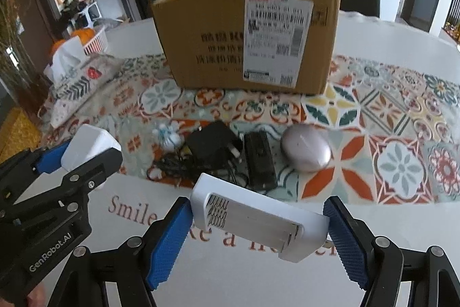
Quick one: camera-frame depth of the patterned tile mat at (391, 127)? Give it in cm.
around 25.8 centimetres
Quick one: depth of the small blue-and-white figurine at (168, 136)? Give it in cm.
around 23.8 centimetres
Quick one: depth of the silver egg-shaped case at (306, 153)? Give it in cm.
around 21.3 centimetres
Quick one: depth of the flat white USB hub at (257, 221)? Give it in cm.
around 10.8 centimetres
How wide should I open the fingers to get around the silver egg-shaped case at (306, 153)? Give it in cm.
around 4.8 centimetres
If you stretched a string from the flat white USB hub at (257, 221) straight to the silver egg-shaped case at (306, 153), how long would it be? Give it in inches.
around 4.7 inches
